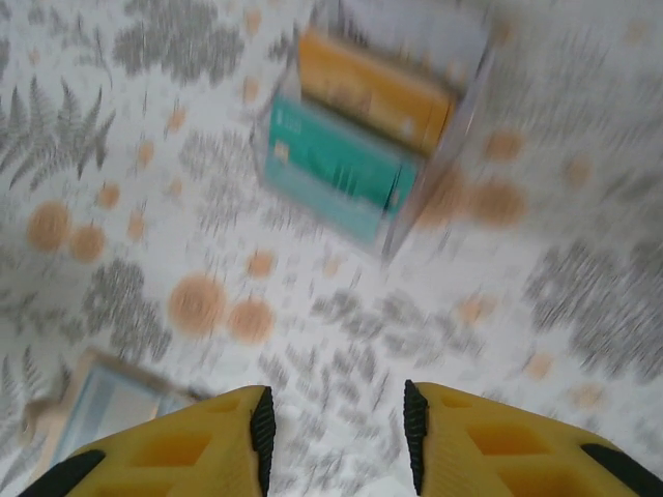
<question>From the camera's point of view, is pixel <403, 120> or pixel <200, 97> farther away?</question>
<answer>pixel <200, 97></answer>
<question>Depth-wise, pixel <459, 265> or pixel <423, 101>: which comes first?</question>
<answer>pixel <423, 101></answer>
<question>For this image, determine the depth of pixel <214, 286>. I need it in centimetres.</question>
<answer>27.8</answer>
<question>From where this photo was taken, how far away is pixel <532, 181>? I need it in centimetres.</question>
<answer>24.8</answer>
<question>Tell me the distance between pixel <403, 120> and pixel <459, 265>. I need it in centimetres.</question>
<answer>9.3</answer>
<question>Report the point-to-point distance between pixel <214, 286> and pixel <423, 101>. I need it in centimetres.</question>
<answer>17.8</answer>
